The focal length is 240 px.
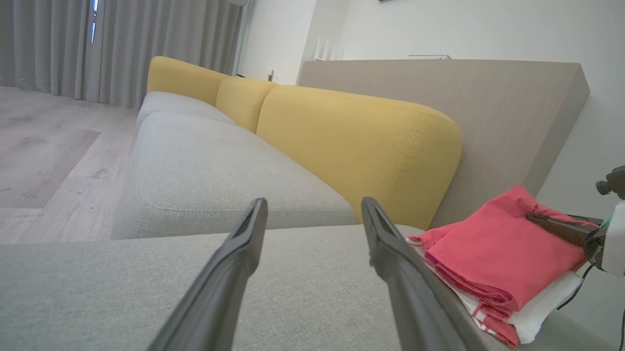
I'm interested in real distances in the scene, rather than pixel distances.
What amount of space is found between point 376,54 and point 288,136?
2.827 feet

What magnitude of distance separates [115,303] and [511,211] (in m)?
0.498

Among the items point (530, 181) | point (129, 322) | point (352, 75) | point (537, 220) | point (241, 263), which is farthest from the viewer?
point (352, 75)

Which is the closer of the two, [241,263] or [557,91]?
[241,263]

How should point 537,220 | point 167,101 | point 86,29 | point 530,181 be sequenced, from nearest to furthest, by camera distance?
point 537,220 < point 530,181 < point 167,101 < point 86,29

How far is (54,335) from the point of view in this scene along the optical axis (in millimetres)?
144

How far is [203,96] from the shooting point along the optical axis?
7.770ft

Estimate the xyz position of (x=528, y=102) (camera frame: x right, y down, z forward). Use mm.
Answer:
(639, -248, 678)

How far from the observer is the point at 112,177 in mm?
1126

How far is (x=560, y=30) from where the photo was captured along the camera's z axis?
0.789 m

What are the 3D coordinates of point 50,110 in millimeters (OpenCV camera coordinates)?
(-2150, -621, 1842)

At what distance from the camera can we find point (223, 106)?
214.0cm

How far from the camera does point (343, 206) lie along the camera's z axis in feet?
2.267

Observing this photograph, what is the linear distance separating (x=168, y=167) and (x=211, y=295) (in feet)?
1.883

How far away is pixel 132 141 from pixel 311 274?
1952mm

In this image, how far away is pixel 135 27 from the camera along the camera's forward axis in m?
2.530

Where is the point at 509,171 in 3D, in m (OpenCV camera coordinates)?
(0.598, -0.044, 0.705)

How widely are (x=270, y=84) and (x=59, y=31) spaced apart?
2.544 meters

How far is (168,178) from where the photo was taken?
0.494 m

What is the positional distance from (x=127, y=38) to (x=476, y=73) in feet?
11.071

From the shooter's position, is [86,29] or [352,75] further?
[86,29]

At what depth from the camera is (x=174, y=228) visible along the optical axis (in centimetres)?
41.9
